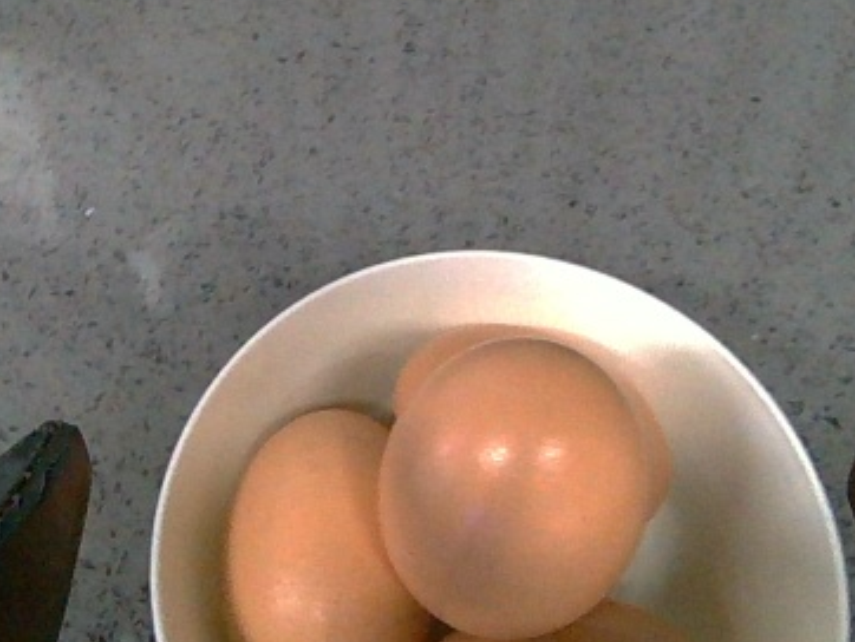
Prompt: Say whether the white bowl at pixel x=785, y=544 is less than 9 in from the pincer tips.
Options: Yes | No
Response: Yes

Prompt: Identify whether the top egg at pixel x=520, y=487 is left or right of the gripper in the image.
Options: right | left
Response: right

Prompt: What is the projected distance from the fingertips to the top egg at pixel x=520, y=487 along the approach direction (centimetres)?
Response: 2.1 cm

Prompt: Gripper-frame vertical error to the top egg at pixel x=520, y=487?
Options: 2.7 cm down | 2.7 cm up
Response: 2.7 cm down

